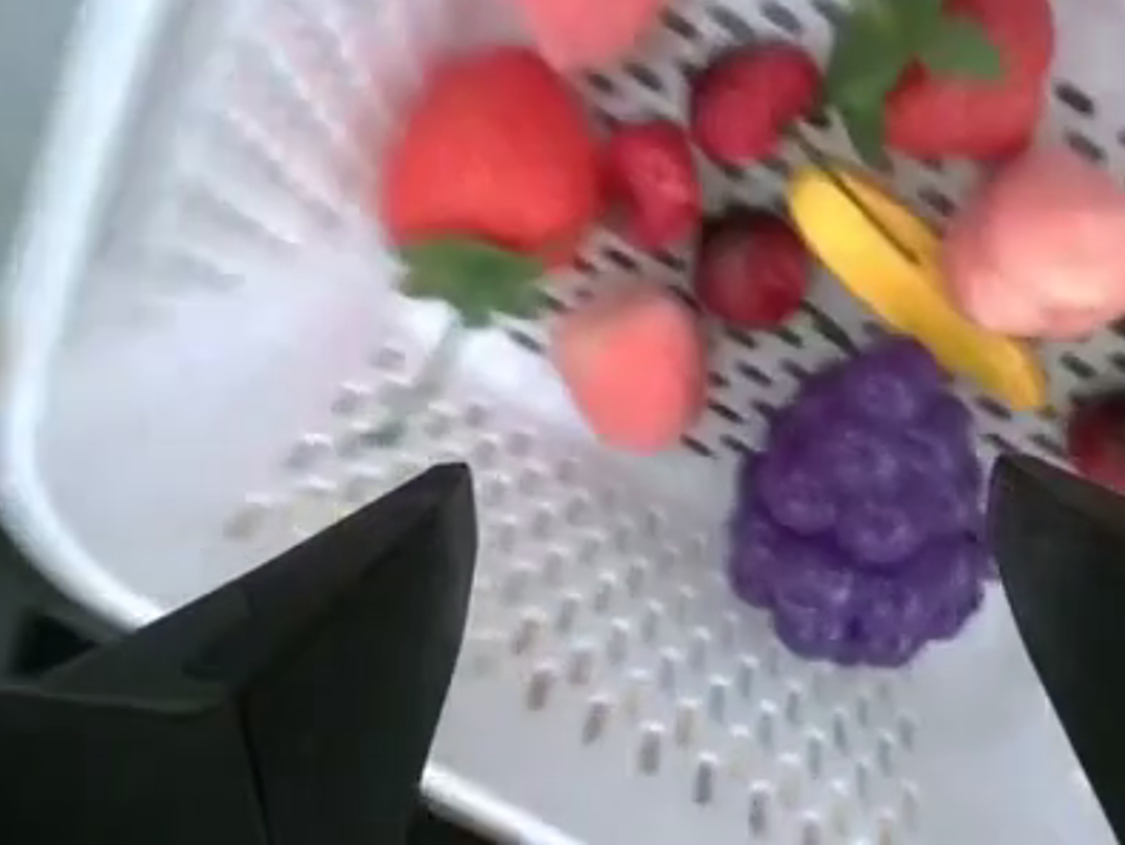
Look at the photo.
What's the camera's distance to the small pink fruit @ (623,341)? The small pink fruit @ (623,341) sits about 174 millimetres away.
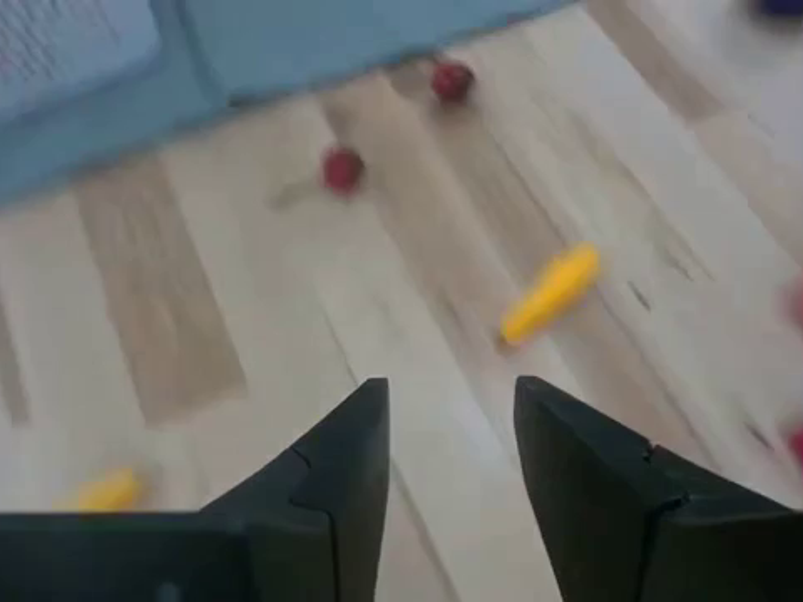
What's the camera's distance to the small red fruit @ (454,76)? The small red fruit @ (454,76) sits about 289 millimetres away.
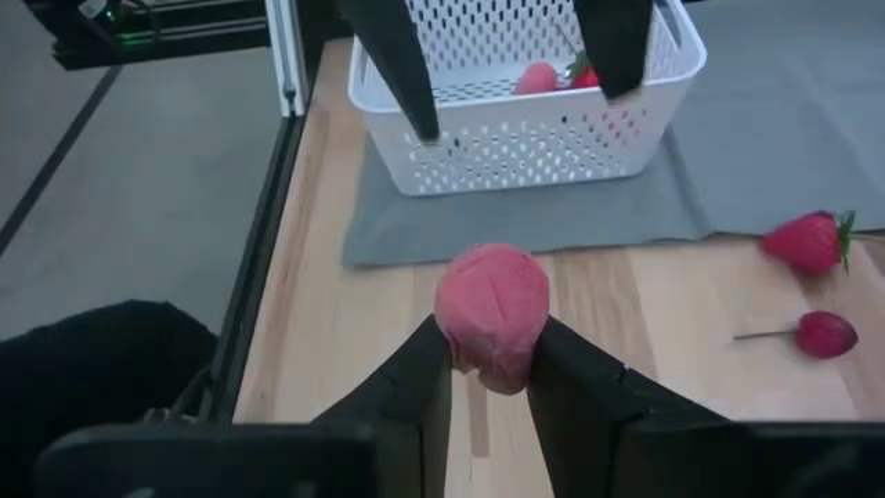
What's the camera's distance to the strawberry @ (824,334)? The strawberry @ (824,334) sits about 219 millimetres away.
